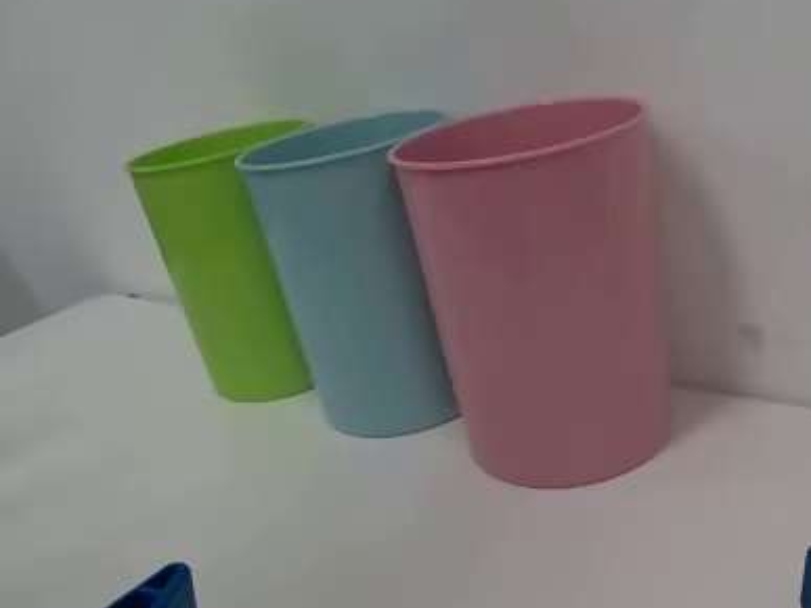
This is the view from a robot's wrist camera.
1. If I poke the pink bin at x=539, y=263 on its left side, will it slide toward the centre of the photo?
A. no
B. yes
A. no
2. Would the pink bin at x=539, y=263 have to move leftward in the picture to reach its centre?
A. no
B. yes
B. yes
